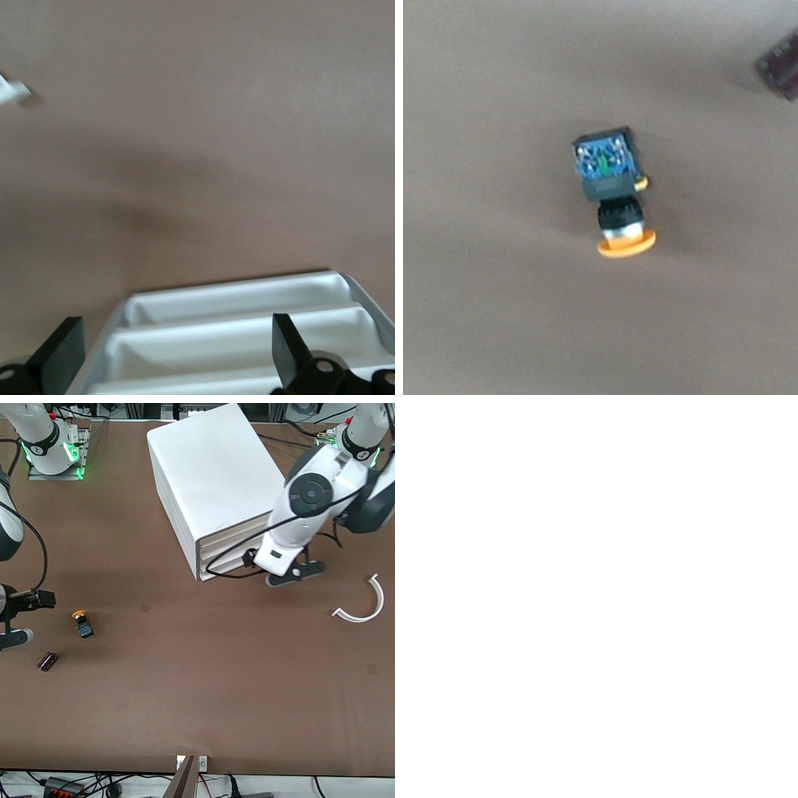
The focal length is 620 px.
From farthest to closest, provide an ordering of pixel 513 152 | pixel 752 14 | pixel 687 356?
pixel 687 356 > pixel 513 152 > pixel 752 14

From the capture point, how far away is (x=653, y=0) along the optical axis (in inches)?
14.57

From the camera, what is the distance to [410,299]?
470mm

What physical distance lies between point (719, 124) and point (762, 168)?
41 mm

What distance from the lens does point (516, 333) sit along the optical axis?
46.4 centimetres

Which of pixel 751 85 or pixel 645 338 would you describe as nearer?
pixel 751 85

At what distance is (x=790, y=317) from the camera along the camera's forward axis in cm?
42.3

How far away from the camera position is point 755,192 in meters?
0.398

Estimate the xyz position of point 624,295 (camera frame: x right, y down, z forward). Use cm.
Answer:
(1.8, 7.0, 43.9)

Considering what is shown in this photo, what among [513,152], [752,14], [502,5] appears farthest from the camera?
[513,152]

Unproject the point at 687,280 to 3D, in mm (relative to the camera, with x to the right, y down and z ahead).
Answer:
(62, 58, 427)

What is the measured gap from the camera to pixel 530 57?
39.5 cm

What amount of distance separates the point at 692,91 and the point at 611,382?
8.97 inches

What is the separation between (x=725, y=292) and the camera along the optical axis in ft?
1.394

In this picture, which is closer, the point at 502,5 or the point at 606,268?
the point at 502,5

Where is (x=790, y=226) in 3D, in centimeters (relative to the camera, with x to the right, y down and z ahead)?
(12.7, 1.9, 40.1)

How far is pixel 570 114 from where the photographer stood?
403 millimetres

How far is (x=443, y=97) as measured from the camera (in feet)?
1.356

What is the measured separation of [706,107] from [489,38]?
0.144m

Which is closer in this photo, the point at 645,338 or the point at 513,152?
the point at 513,152

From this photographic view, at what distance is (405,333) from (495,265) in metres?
0.098

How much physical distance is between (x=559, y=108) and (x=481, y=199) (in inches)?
3.39

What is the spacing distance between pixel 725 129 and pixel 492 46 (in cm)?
15.7
